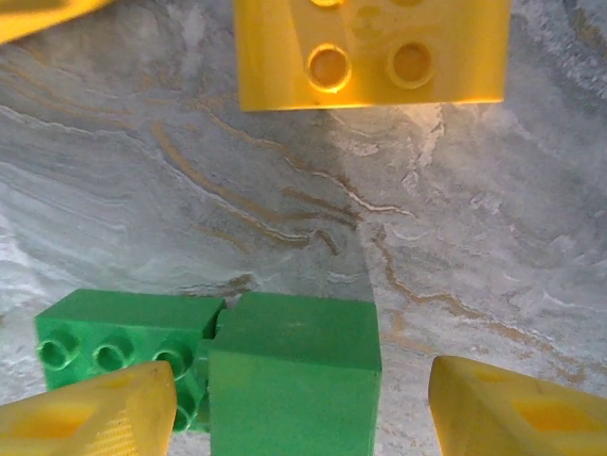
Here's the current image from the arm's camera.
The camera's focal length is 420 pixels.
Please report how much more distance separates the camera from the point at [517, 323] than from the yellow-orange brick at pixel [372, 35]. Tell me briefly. Roughly 3.4 centimetres.
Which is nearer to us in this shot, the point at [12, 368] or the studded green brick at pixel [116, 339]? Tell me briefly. The studded green brick at pixel [116, 339].
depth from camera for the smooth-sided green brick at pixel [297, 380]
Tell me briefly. Maybe 9.0 centimetres.
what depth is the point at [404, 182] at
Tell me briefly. Maybe 10.8 centimetres.
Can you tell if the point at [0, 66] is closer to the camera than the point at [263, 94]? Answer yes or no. No.
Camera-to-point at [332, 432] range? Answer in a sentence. Its depth is about 9.3 centimetres.
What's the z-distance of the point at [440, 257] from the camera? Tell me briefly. Estimated at 11.2 centimetres.
